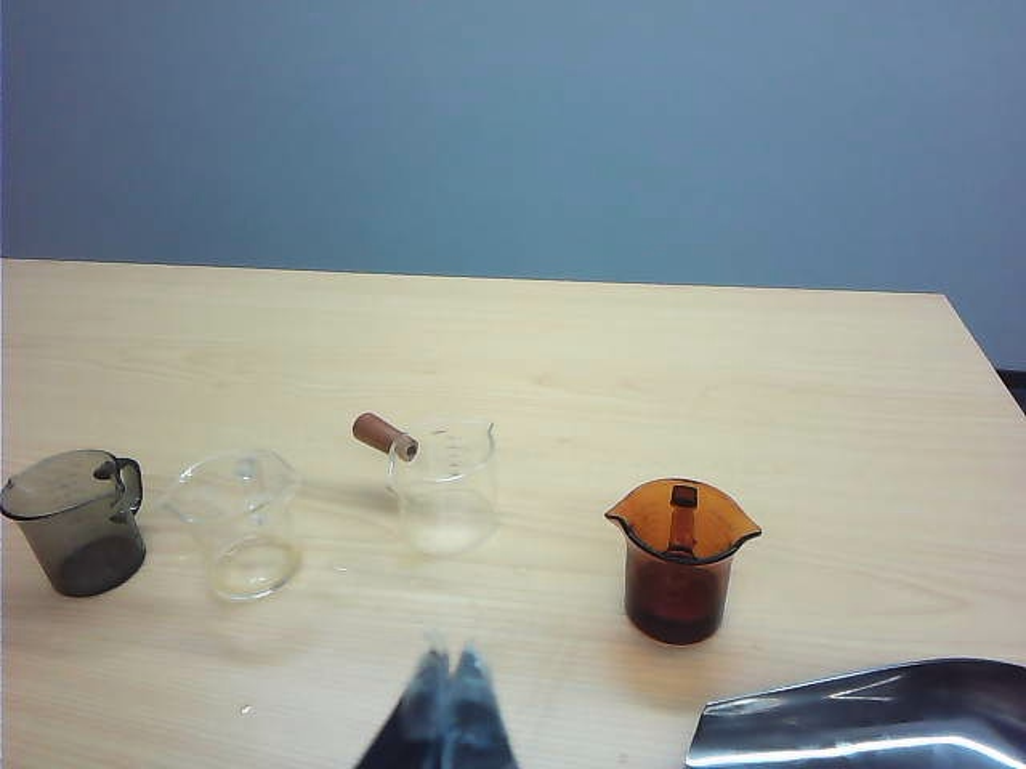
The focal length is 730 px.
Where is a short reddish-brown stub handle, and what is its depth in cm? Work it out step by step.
Pixel: (387, 438)
Edge pixels: (353, 421), (418, 453)
Size in pixels = √((418 - 353)² + (453 - 421)²) = 72 px
Physical size ≈ 4.7 cm
Distance from the camera = focal length · physical size / size in pixels = 730 · 4.7 / 72 = 47.7 cm
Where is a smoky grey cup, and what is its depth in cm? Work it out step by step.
Pixel: (72, 519)
Edge pixels: (69, 452), (76, 596)
Size in pixels = √((76 - 69)² + (596 - 452)²) = 144 px
Physical size ≈ 8.0 cm
Distance from the camera = focal length · physical size / size in pixels = 730 · 8.0 / 144 = 40.6 cm
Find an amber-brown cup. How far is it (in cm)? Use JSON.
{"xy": [682, 558], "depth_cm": 33.1}
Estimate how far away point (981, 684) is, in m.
0.292
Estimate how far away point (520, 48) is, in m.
0.805
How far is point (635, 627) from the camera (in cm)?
37.2
